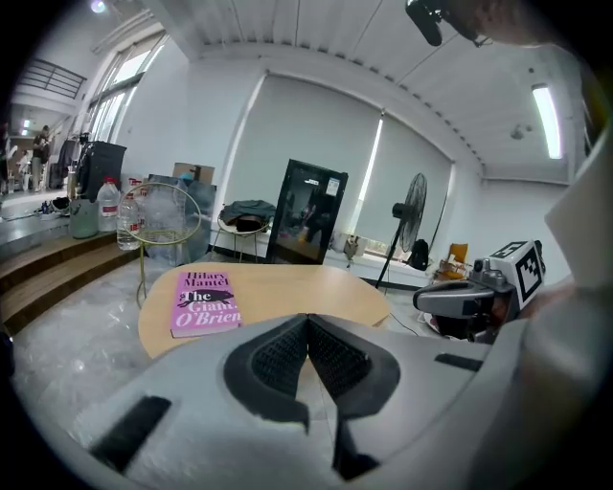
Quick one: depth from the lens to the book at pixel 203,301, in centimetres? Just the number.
31.9

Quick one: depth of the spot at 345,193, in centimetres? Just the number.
184.3

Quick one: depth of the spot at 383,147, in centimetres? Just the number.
172.2

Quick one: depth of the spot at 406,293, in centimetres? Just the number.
197.2

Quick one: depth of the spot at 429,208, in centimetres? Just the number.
204.2

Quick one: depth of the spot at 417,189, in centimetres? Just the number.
114.8

